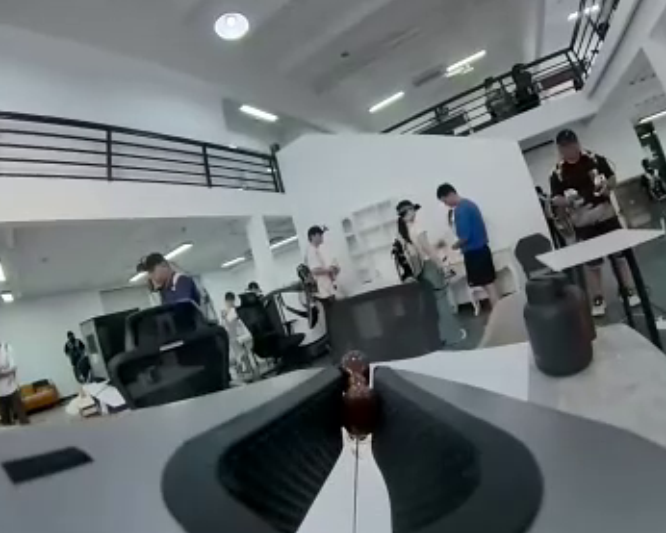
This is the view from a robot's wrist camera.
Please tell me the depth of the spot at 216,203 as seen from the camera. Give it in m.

That's 4.012m.

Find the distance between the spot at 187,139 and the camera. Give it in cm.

Its depth is about 392.3cm.

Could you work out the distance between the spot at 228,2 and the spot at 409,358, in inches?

About 216.8in.

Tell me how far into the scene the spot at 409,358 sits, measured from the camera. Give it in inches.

The spot at 409,358 sits about 36.2in away.

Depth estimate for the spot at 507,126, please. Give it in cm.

Around 368.3cm.

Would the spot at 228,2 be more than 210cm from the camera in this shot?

Yep

